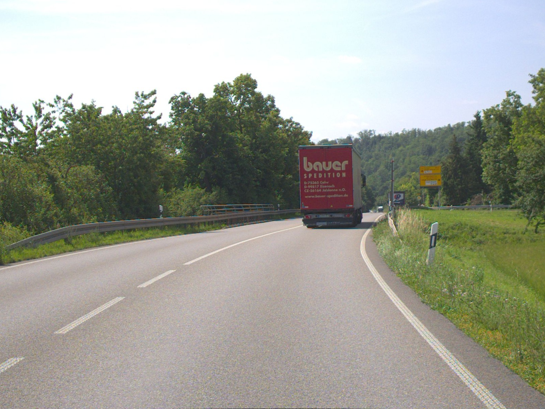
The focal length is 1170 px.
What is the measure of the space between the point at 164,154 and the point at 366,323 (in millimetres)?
43920

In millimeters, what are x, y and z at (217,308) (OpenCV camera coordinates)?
(-696, 1318, 14848)

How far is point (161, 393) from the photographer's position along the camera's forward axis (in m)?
8.66

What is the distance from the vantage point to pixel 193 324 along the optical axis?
13.1 meters

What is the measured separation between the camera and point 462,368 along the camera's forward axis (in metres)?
9.94

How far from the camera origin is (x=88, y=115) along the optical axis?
2206 inches

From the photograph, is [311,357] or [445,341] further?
[445,341]

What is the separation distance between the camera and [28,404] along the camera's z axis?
8.16 m

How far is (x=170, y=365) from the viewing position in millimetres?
9998

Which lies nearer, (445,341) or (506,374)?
(506,374)

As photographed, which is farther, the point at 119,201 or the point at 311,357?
the point at 119,201

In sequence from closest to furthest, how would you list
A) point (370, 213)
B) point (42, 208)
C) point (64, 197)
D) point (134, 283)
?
point (134, 283)
point (42, 208)
point (64, 197)
point (370, 213)

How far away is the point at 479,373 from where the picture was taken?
9.73m

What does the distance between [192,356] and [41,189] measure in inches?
1225

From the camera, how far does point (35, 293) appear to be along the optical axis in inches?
676

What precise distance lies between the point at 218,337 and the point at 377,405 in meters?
3.81

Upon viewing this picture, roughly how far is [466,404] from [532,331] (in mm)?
3241

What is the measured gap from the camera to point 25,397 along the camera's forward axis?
8.43 metres

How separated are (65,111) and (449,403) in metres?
49.5

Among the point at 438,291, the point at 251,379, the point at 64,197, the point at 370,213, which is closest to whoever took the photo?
the point at 251,379

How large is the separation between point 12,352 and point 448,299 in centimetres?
721

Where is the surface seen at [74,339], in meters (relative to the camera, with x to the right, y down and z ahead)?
(-1.98, 1.34, 11.68)

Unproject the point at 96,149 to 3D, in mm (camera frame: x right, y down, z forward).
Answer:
(-8400, -2622, 55672)
